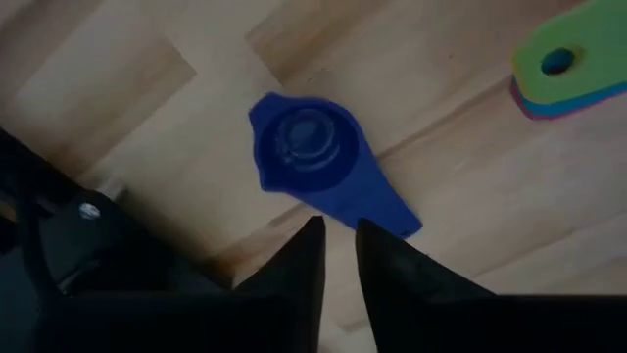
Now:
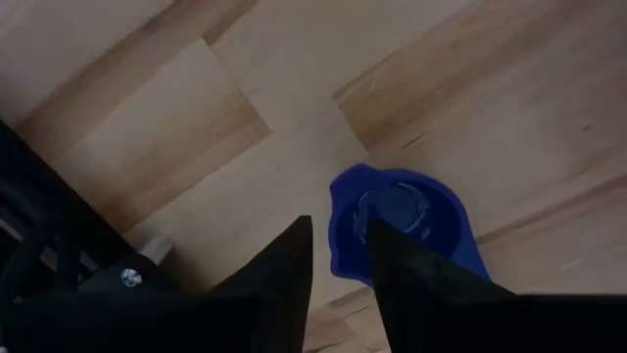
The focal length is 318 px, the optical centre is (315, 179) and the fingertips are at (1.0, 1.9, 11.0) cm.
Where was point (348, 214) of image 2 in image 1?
[270, 138]
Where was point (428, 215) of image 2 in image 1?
[335, 136]
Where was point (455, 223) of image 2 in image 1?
[354, 141]
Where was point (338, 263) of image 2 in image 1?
[266, 179]
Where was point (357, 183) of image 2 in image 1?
[270, 109]
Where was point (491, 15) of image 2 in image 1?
out of view
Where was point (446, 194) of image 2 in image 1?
[345, 116]
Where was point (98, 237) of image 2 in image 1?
[51, 182]
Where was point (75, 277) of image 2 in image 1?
[36, 220]
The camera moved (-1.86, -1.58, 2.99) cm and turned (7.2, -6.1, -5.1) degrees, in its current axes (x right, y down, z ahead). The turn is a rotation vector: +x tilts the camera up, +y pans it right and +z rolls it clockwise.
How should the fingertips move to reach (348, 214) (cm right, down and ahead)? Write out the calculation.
Same point in image 1: (270, 138)
Lens distortion: small
Corrected for the turn = (270, 138) rotated by (-7.2, 6.1, 5.1) degrees = (306, 176)
Disparity in x = 306 - 348 = -42 px
Pixels from centre = 306 - 315 = -9 px
Depth = (focal length * move right - pixels from centre * move ahead) / disparity = (318 * (-1.86) - (-9) * 2.99) / (-42) = (-591.48 - (-26.91)) / (-42) = -564.57 / (-42) = 13.4 cm
Right of the camera = (x - centre x) * depth / focal length = (348 - 315) * 13.4 / 318 = 1.4 cm
Down from the camera = (y - centre y) * depth / focal length = (214 - 179) * 13.4 / 318 = 1.5 cm
From the fingertips = (right, down, depth) - fingertips = (1.4, 1.5, 13.4) - (1.0, 1.9, 11.0) = (0.4, -0.4, 2.4) cm
Between the fingers? no
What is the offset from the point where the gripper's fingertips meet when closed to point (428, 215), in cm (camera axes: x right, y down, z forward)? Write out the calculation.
Same point in image 1: (335, 136)
Lens distortion: small
Corrected for the turn = (335, 136) rotated by (-7.2, 6.1, 5.1) degrees = (371, 179)
Disparity in x = 371 - 428 = -57 px
Pixels from centre = 371 - 315 = 56 px
Depth = (focal length * move right - pixels from centre * move ahead) / disparity = (318 * (-1.86) - 56 * 2.99) / (-57) = (-591.48 - 167.44) / (-57) = -758.92 / (-57) = 13.3 cm
Right of the camera = (x - centre x) * depth / focal length = (428 - 315) * 13.3 / 318 = 4.7 cm
Down from the camera = (y - centre y) * depth / focal length = (215 - 179) * 13.3 / 318 = 1.5 cm
From the fingertips = (right, down, depth) - fingertips = (4.7, 1.5, 13.3) - (1.0, 1.9, 11.0) = (3.7, -0.4, 2.3) cm
Between the fingers? no
